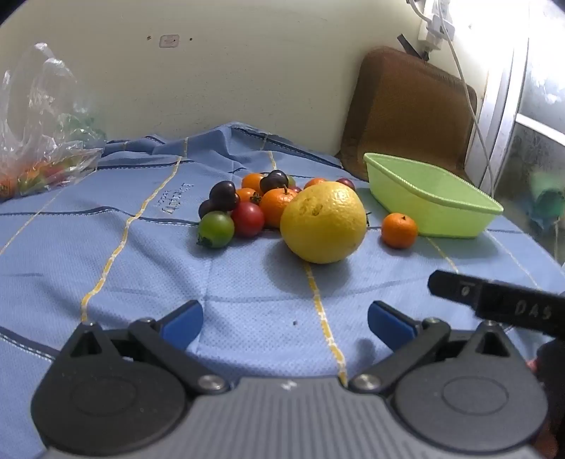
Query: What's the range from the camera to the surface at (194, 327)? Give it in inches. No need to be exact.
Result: 5 in
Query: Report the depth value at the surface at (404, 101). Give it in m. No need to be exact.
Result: 0.44 m
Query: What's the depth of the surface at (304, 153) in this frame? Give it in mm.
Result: 472 mm
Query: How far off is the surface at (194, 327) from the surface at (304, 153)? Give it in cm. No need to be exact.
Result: 41 cm
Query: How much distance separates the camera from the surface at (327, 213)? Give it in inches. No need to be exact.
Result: 7 in
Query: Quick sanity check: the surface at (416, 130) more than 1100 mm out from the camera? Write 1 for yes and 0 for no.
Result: 0
